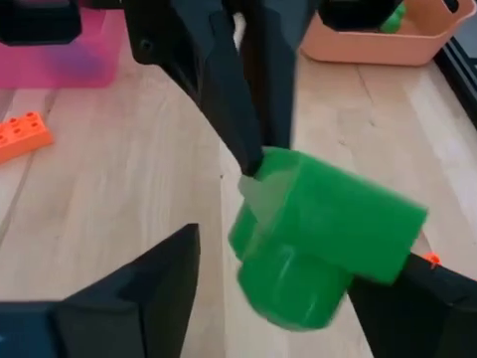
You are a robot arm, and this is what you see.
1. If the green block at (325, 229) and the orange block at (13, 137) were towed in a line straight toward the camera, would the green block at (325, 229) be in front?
yes
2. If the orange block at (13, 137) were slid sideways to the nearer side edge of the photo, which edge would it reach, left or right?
left
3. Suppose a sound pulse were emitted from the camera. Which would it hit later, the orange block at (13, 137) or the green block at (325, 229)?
the orange block
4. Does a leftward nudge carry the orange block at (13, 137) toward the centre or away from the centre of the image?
away from the centre
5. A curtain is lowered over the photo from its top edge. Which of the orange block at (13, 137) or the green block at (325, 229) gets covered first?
the orange block
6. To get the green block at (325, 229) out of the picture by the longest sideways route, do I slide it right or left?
left
